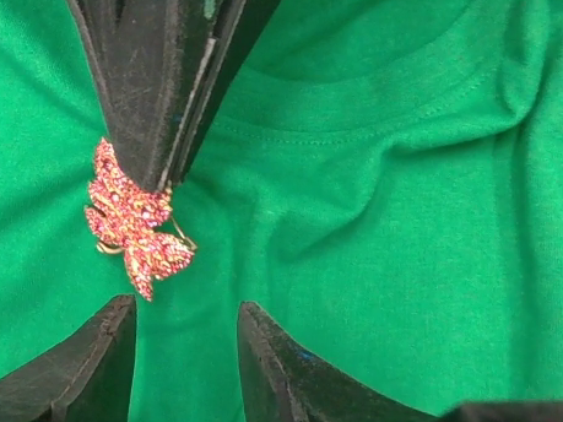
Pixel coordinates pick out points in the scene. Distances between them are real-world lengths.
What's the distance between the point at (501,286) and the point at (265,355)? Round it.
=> 11 cm.
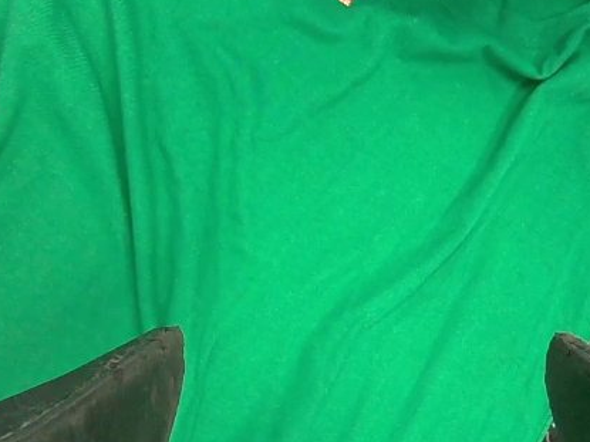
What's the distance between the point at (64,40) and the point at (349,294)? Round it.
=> 19 cm.
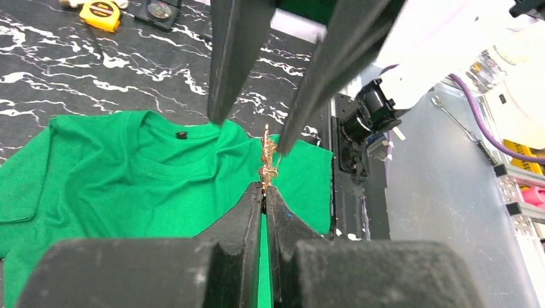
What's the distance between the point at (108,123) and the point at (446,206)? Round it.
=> 70 cm.
